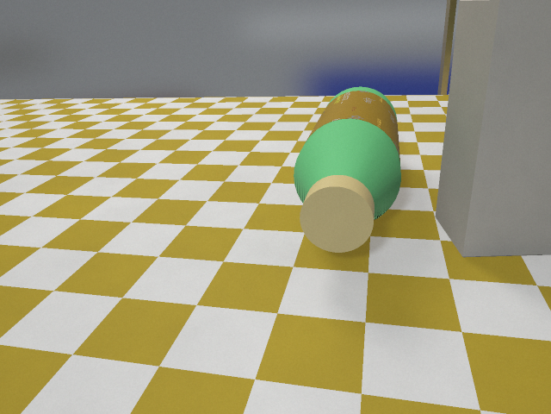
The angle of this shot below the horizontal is 25°.
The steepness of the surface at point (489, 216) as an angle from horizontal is 90°.
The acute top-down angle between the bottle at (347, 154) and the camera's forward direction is 15°.
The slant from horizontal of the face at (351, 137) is 25°.
